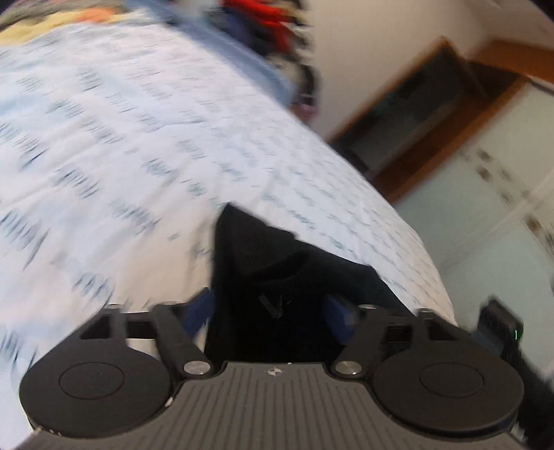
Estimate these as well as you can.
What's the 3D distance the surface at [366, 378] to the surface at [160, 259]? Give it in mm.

They're about 157 mm apart.

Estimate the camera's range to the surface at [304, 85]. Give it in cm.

About 211.5 cm from the camera.

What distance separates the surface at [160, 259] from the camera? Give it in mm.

173 mm.

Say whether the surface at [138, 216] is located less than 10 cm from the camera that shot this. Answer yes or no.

No

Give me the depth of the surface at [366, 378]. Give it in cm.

Approximately 6.0 cm.

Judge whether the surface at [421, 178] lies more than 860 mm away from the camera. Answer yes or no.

Yes

